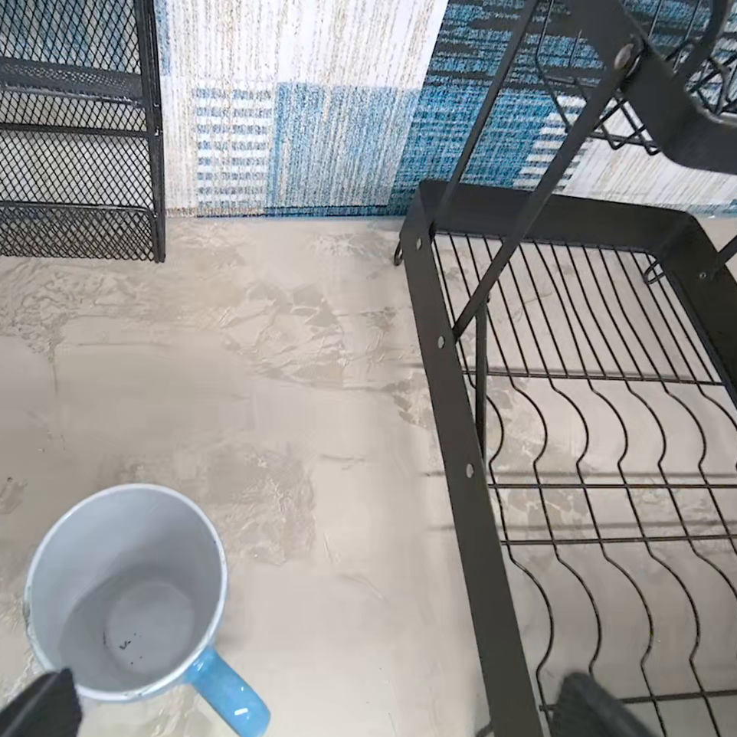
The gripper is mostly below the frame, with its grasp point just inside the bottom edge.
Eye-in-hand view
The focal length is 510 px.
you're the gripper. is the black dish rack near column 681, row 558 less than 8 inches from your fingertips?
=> No.
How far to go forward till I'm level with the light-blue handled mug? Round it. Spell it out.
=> Six inches.
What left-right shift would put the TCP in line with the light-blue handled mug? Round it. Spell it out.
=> Four inches to the left.
